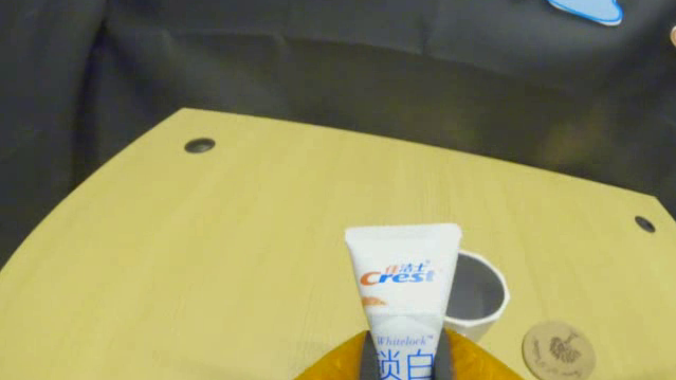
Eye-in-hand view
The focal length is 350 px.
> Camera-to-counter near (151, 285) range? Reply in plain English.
The counter near (151, 285) is at a depth of 338 mm.
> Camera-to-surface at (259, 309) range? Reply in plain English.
The surface at (259, 309) is at a depth of 328 mm.
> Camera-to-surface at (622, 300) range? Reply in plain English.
The surface at (622, 300) is at a depth of 328 mm.
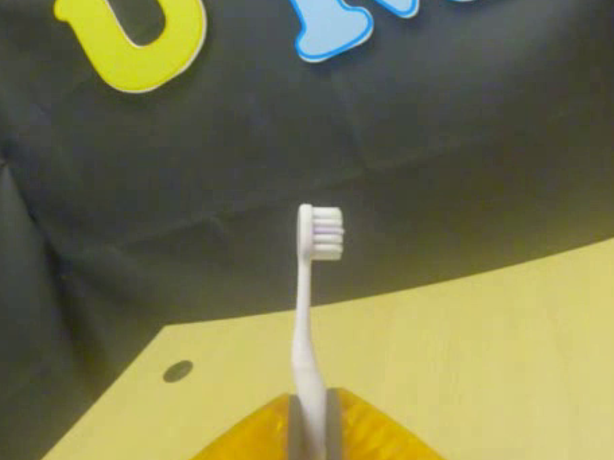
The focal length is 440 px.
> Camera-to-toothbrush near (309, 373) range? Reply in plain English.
The toothbrush near (309, 373) is at a depth of 145 mm.
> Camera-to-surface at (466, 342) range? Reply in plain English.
The surface at (466, 342) is at a depth of 430 mm.
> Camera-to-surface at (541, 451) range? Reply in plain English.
The surface at (541, 451) is at a depth of 250 mm.
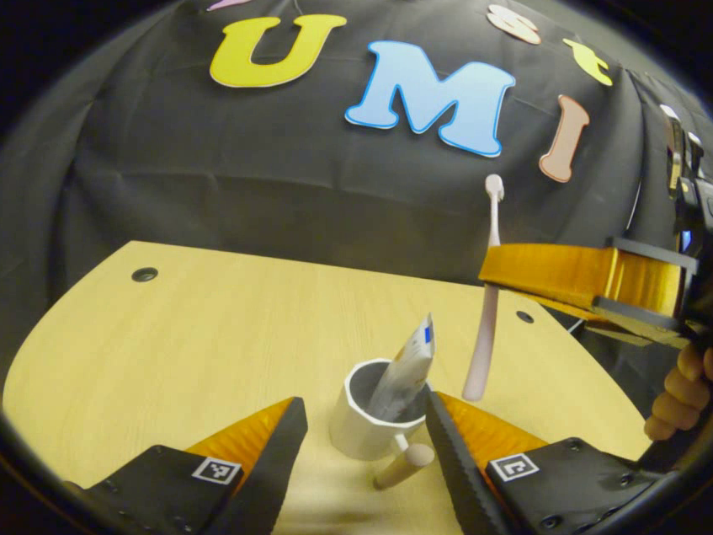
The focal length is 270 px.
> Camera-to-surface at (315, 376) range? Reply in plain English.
The surface at (315, 376) is at a depth of 333 mm.
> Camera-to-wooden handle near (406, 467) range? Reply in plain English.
The wooden handle near (406, 467) is at a depth of 160 mm.
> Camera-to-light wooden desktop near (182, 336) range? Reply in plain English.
The light wooden desktop near (182, 336) is at a depth of 332 mm.
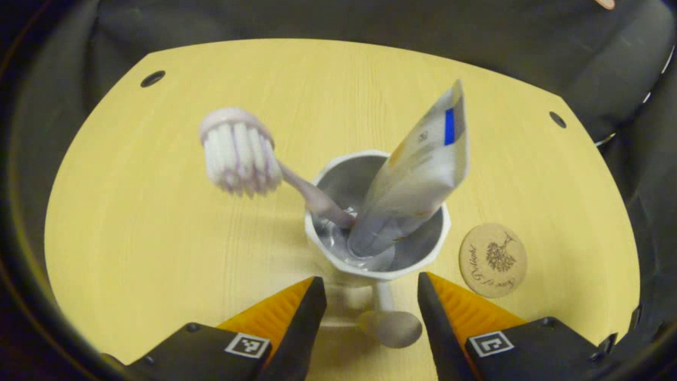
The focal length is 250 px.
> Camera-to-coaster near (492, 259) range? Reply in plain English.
The coaster near (492, 259) is at a depth of 230 mm.
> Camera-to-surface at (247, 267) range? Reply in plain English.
The surface at (247, 267) is at a depth of 220 mm.
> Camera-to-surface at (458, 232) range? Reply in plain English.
The surface at (458, 232) is at a depth of 250 mm.
